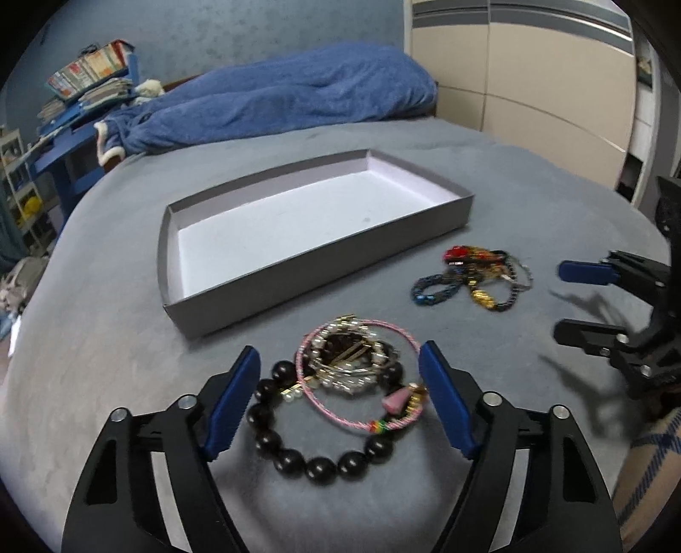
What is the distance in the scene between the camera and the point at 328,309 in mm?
179

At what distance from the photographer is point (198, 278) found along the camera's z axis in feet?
0.675

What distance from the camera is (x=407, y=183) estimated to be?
321 mm

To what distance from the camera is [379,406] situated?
0.127m

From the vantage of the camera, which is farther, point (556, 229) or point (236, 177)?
point (236, 177)

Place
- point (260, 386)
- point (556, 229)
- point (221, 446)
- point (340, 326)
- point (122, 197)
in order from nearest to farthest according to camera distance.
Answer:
point (221, 446)
point (260, 386)
point (340, 326)
point (556, 229)
point (122, 197)

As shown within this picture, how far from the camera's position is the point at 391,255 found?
0.714ft

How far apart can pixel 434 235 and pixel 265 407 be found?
204 mm

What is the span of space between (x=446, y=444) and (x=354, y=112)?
1.036 metres

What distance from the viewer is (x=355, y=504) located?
0.288 feet

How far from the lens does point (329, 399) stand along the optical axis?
131mm

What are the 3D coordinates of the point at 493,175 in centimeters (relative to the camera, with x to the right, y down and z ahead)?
(29.1, -20.3, 41.0)

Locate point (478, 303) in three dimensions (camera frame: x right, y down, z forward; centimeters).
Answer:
(10.3, 1.7, 17.8)

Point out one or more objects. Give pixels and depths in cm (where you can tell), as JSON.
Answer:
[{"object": "pink cord bangle", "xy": [362, 379]}, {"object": "shallow grey box", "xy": [324, 259], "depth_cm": 17.6}, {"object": "black bead bracelet", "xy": [315, 451]}]

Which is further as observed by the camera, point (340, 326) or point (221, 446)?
point (340, 326)

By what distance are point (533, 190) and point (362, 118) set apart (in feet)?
2.347

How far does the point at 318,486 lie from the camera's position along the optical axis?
3.76 inches

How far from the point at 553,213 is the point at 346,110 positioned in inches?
32.63
